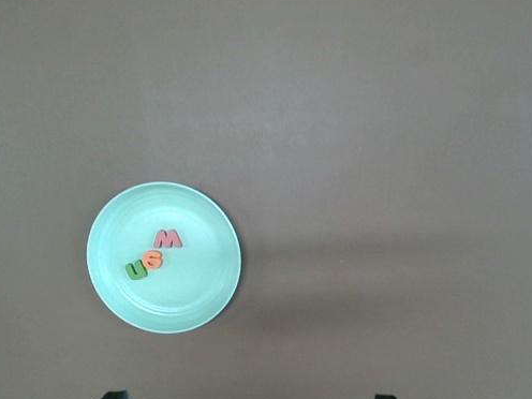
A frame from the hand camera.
Input: Where along the depth axis is the blue plate near (164, 255), counting from the camera?
[A] 4.3 inches
[B] 12.6 inches
[C] 7.4 inches
[D] 21.7 inches
Output: D
Input: For a two-finger grasp, how wide is the blue plate near (164, 255)?
[A] 7.8 inches
[B] 11.7 inches
[C] 17.5 inches
[D] 26.3 inches
Output: A
